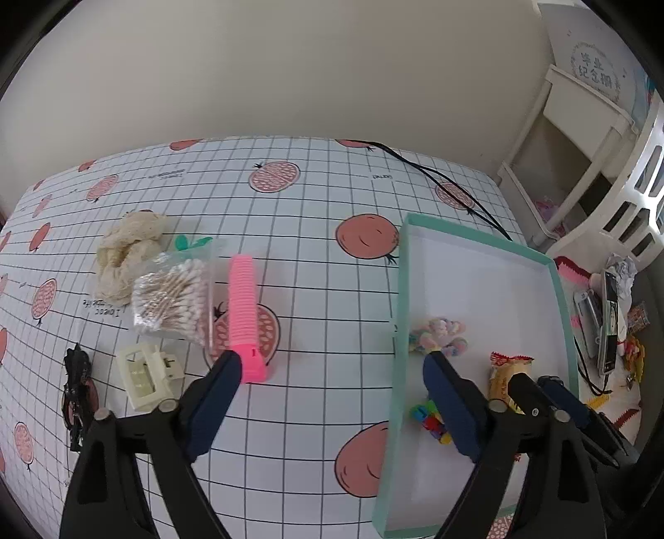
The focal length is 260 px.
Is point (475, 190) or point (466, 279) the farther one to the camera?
point (475, 190)

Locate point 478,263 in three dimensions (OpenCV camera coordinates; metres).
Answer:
(0.170, -0.024, 0.258)

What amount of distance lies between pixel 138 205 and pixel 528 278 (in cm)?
52.4

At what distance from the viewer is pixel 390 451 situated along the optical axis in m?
0.148

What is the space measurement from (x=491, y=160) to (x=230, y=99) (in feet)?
1.783

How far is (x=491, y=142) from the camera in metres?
0.392

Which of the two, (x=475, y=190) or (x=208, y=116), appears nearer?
(x=475, y=190)

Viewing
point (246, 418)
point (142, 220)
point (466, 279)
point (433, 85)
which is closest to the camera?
point (246, 418)

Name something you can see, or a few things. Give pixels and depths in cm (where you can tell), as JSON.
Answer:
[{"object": "black hair clip", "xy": [77, 394]}, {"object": "cream scrunchie", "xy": [125, 257], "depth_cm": 20.3}, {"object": "pink ribbed roller", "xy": [244, 315], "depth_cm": 18.3}, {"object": "fruit-print tablecloth", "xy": [316, 232], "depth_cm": 25.9}]

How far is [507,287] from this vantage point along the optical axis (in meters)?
0.247

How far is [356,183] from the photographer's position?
1.012 feet

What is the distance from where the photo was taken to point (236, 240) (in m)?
0.245

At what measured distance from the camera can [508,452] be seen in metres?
0.048

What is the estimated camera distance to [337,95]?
358 millimetres

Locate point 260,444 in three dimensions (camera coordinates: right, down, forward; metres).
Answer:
(-0.052, 0.118, 0.157)

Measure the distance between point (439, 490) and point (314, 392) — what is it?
0.139 m

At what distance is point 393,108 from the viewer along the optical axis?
0.373 meters

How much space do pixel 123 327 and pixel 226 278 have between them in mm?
121
